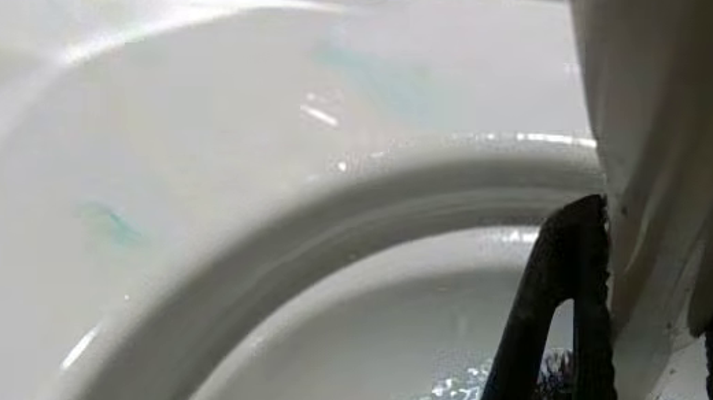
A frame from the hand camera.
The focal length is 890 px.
Taking depth into account, pixel <2, 136> and pixel <215, 262> are 0.071 meters apart.
Pixel <300, 315> appears at a camera distance of 0.324 meters.
From the lens, pixel <2, 136> is about 0.289 meters away.
Looking through the camera, pixel <215, 262> is about 0.277 meters away.
The camera is separated from pixel <211, 11> by 0.286 meters.
In this image, the depth of pixel <111, 270> is roughly 0.274 meters.
Judging by eye, pixel <114, 15> is 0.292 meters from the camera.
A string stretched from pixel <211, 11> to pixel <114, 15> would measure 0.029 meters.
